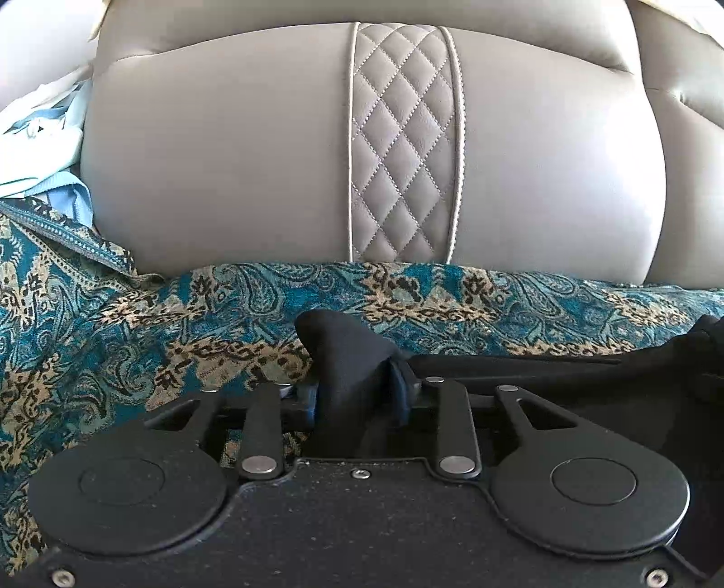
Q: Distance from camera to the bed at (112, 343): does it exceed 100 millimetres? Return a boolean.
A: True
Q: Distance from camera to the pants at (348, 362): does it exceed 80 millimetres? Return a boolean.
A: True
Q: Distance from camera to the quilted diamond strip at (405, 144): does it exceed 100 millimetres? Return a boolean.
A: True
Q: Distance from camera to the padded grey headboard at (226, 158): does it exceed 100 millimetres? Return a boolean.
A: True
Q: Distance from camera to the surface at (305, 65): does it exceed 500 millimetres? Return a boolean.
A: False
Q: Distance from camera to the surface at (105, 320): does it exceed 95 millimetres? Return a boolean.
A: True
